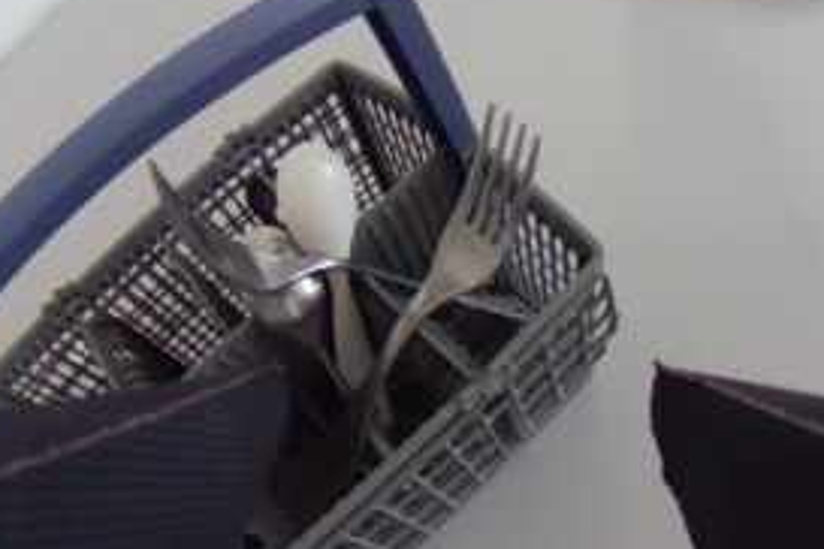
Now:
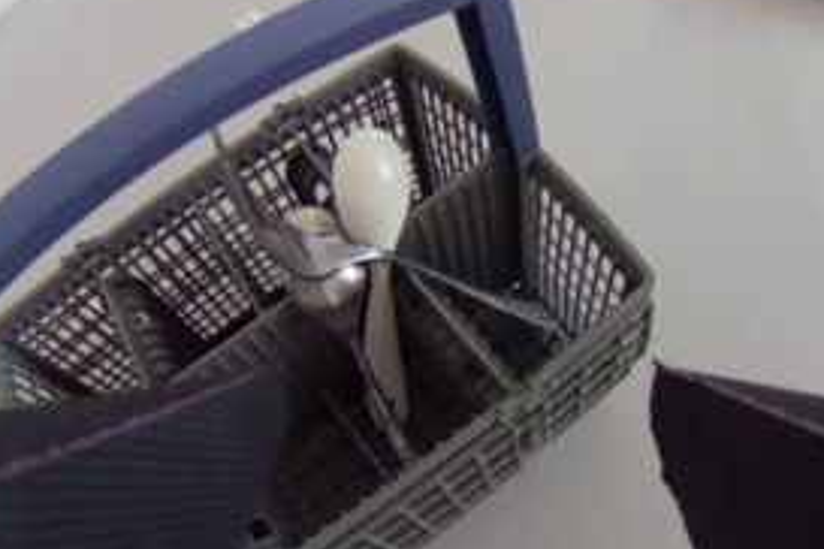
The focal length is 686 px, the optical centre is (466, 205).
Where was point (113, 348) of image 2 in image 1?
[104, 388]
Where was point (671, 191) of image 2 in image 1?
[638, 184]
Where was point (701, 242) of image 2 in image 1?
[672, 232]
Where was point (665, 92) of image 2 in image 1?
[627, 85]
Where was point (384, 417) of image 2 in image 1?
[368, 426]
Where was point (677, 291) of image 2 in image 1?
[651, 283]
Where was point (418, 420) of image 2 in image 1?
[395, 435]
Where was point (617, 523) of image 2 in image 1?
[605, 522]
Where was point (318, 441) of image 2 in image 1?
[305, 464]
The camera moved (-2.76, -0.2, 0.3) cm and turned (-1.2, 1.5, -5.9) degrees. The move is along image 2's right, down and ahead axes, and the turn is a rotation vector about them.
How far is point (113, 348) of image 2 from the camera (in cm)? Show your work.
Same point in image 1: (104, 388)
Lens distortion: too large to triangulate
Depth by eye ≈ 26.1 cm
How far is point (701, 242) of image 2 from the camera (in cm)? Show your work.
Same point in image 1: (672, 232)
Lens distortion: too large to triangulate
Depth by eye ≈ 35.0 cm
